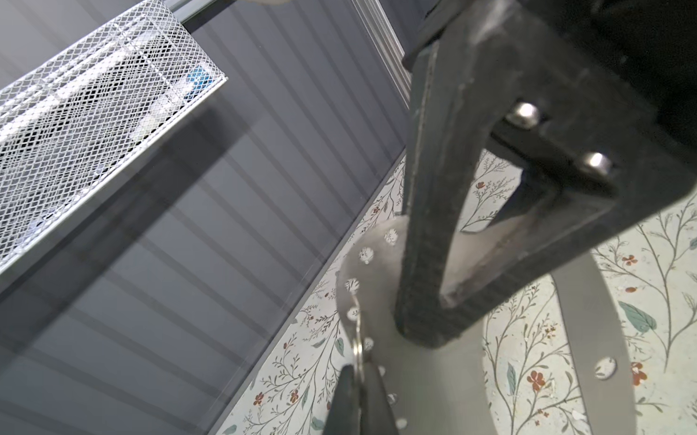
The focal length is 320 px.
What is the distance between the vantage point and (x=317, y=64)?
621 mm

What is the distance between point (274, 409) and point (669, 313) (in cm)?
47.8

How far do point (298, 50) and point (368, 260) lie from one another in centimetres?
59.8

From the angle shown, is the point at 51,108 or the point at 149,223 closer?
the point at 51,108

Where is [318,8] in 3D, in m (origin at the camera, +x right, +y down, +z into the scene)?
(-0.059, -0.388, 0.610)

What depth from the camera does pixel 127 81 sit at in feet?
1.168

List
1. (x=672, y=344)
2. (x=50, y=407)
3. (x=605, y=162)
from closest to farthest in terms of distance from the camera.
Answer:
1. (x=605, y=162)
2. (x=672, y=344)
3. (x=50, y=407)

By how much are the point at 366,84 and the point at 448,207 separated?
0.681 m

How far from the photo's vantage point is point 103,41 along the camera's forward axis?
1.104 ft

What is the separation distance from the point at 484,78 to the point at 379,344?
0.073 meters

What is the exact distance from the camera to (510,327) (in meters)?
0.353

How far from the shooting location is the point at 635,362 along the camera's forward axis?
0.272 metres

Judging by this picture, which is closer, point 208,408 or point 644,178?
point 644,178

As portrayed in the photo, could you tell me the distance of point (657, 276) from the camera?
11.81 inches

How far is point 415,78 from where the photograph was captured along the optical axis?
0.320 feet

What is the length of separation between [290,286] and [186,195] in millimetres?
249

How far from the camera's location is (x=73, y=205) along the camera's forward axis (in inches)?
13.10

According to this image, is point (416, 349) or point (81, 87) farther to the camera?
point (81, 87)

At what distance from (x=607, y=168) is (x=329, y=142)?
608mm

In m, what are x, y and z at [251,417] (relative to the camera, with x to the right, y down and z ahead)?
(-0.147, 0.282, 0.497)

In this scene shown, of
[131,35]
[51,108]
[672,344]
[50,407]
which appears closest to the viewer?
[672,344]

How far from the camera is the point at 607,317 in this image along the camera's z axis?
0.104 metres

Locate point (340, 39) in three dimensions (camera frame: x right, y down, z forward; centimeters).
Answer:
(-1.7, -35.0, 64.8)
